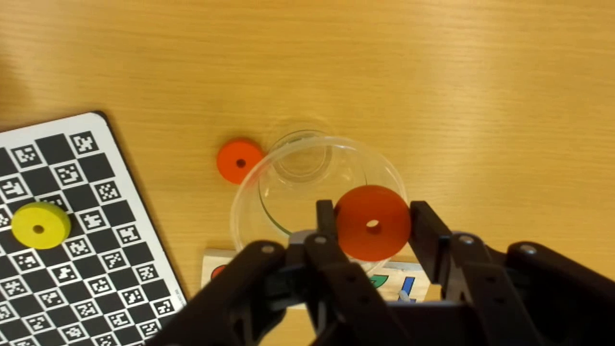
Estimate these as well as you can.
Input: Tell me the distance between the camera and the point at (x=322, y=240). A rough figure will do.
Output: Depth: 12 centimetres.
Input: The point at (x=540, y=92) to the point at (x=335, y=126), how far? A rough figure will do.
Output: Looks like 17 centimetres.
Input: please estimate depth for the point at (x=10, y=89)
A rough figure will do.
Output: It's 24 centimetres away.
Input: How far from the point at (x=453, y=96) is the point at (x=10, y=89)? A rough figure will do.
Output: Just about 32 centimetres.
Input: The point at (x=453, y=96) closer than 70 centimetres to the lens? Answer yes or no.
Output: Yes.
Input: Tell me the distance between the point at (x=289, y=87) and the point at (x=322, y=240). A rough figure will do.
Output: approx 17 centimetres
